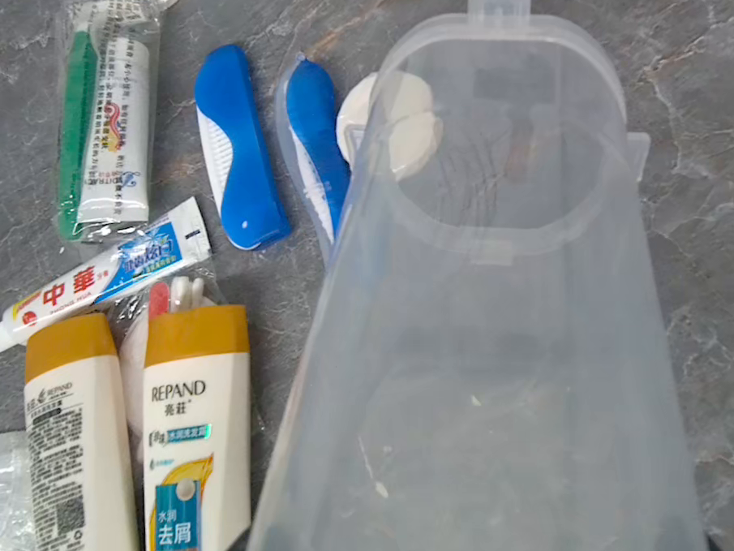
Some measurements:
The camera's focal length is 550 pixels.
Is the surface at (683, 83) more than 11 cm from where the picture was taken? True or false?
True.
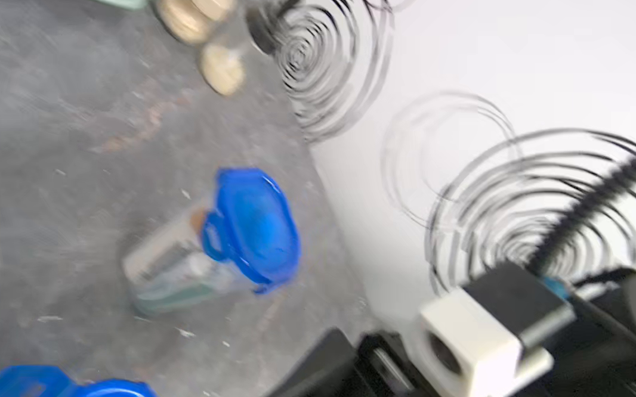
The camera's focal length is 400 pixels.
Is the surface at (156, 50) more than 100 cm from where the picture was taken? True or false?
False.
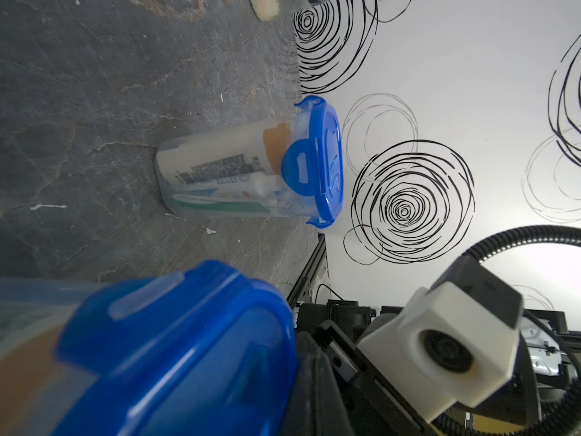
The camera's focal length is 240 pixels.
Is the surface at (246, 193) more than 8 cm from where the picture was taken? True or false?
True.
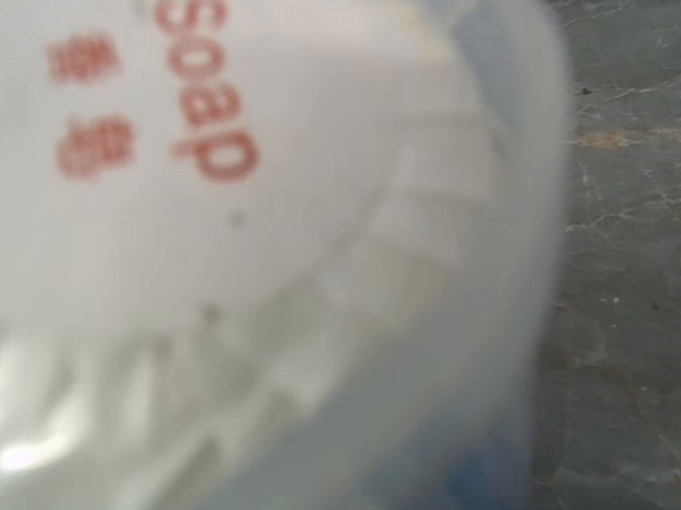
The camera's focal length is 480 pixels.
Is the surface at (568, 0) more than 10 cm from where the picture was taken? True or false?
True.
